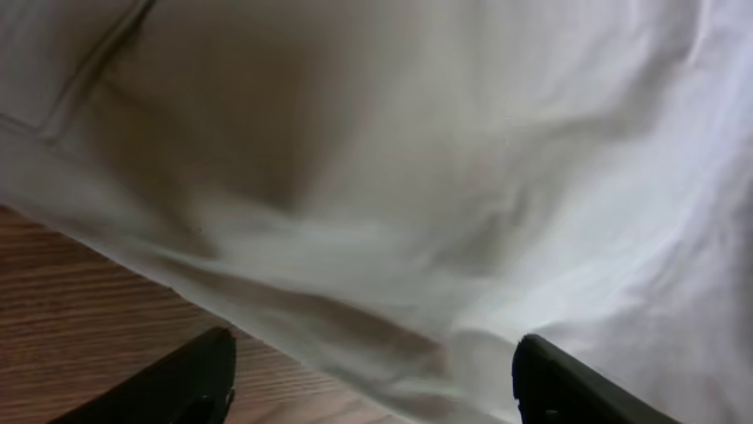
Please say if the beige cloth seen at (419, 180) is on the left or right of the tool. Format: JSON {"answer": "right"}
